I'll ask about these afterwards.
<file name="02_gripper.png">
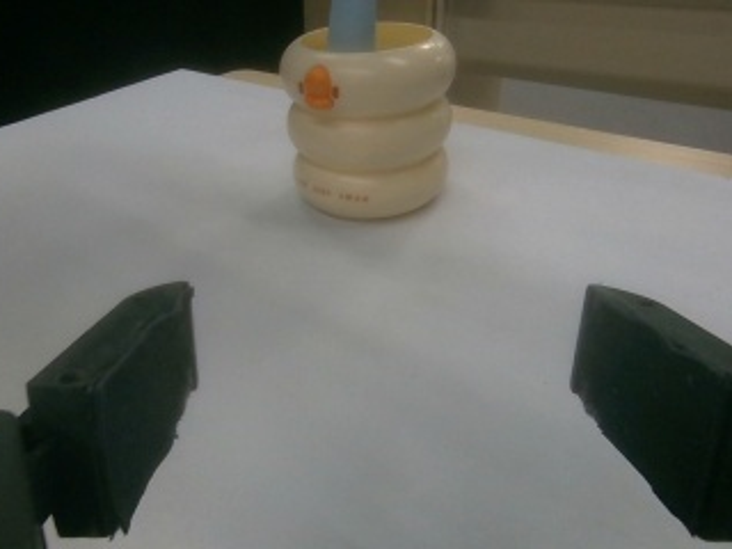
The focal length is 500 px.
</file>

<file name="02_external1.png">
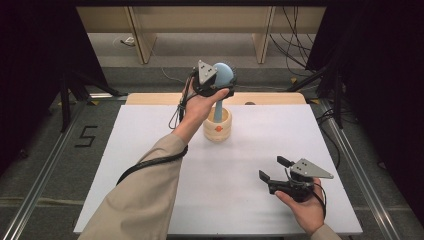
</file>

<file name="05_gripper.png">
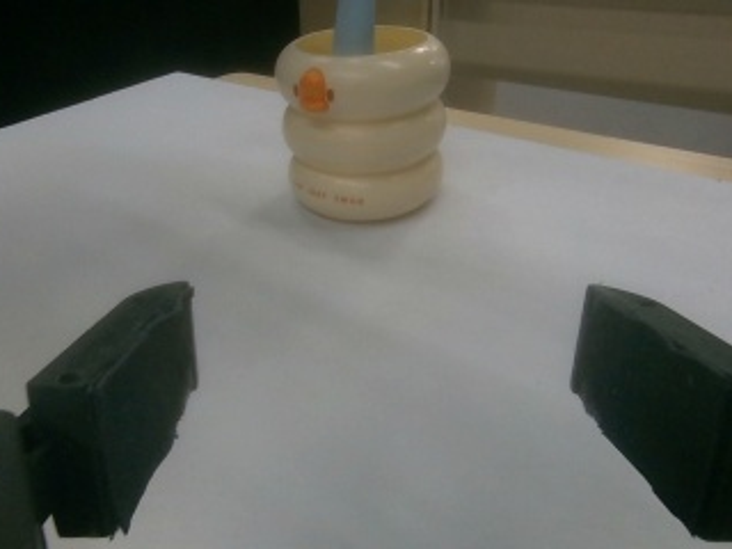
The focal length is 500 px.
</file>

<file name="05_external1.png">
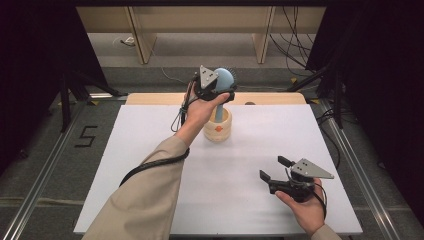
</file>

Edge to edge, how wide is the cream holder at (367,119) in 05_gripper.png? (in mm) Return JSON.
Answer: {"value_mm": 97}
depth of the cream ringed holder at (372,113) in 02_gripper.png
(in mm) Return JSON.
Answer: {"value_mm": 274}
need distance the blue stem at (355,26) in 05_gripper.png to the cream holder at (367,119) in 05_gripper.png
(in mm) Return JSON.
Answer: {"value_mm": 52}
